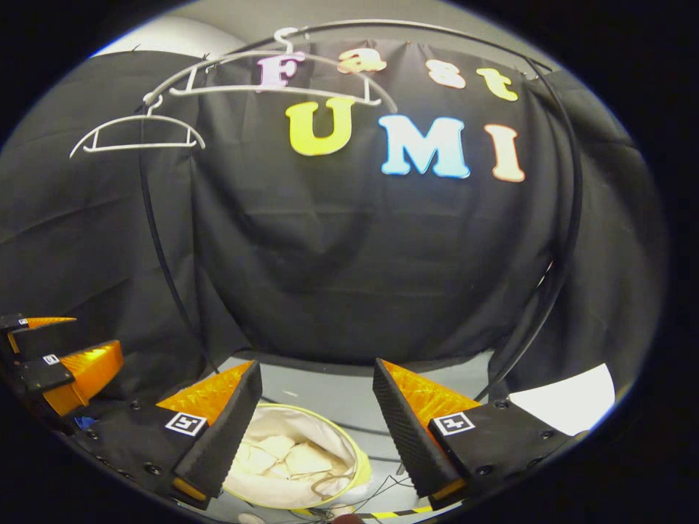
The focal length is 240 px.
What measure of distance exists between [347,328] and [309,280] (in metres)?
0.287

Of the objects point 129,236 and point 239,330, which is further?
point 239,330

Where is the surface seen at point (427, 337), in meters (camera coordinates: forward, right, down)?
(0.969, 0.365, 0.381)

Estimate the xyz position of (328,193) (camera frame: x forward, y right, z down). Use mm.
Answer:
(825, -72, -289)

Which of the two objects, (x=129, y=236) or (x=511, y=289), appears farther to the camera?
(x=511, y=289)

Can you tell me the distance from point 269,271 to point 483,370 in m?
1.158

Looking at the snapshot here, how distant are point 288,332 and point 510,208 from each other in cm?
114.1

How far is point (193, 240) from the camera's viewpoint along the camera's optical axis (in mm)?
918

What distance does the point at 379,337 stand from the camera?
959mm

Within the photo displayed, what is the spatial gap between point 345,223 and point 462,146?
0.583 metres

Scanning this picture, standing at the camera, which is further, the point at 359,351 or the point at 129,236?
the point at 359,351

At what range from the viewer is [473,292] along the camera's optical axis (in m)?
0.901

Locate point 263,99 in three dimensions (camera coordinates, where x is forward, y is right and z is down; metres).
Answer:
(0.713, -0.333, -0.799)

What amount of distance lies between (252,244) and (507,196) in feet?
3.573

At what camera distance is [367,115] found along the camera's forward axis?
0.711 meters

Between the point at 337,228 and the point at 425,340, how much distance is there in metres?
0.684

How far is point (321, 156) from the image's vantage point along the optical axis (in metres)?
0.785

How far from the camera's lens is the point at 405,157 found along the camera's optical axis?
75.1 cm

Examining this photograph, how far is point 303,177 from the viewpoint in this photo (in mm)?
819

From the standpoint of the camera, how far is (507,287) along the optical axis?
0.877 meters

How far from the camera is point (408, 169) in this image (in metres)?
0.766
